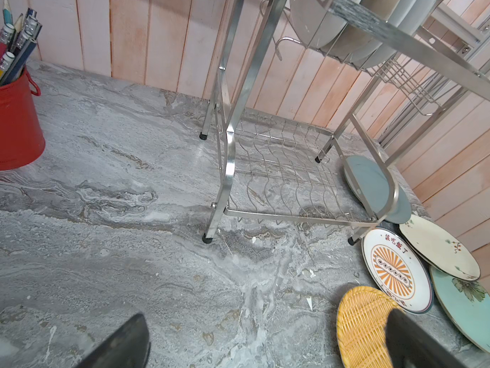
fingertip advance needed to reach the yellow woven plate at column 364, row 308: 0.219 m
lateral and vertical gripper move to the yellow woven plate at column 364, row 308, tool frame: 0.173 m right, 0.270 m down
